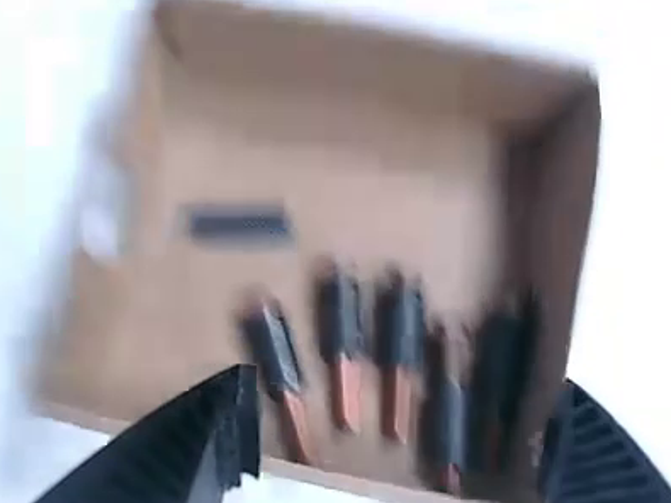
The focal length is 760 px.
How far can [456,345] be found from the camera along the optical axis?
1.189 ft

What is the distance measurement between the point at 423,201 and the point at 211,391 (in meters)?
0.273

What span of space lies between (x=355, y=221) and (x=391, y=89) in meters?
0.067

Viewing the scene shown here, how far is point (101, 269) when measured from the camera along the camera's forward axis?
0.321 m

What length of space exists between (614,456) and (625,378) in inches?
11.02

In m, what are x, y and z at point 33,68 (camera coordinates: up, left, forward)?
(0.099, 0.164, 0.417)

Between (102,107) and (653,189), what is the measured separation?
29.1 cm

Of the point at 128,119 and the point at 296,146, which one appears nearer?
the point at 128,119

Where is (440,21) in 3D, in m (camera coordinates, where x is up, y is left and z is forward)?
(0.127, -0.058, 0.430)

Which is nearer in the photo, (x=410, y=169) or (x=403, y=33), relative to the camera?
(x=403, y=33)

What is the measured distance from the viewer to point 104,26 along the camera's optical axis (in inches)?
16.77

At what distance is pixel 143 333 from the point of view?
0.364 meters

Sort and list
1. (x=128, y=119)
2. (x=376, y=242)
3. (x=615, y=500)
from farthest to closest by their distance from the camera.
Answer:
(x=376, y=242), (x=128, y=119), (x=615, y=500)

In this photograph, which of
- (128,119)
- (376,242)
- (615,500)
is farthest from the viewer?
(376,242)

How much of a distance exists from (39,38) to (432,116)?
219 mm

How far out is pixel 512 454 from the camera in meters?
0.338

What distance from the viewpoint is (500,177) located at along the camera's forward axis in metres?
0.395

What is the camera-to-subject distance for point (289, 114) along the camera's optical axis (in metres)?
0.404

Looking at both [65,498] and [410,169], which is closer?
[65,498]

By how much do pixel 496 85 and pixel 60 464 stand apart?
26.6 cm

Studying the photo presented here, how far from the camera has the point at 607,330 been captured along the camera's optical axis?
0.374 m

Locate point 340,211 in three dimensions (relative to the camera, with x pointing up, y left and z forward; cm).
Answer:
(2.0, -0.3, 38.7)

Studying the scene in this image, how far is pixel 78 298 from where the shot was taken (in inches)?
11.90
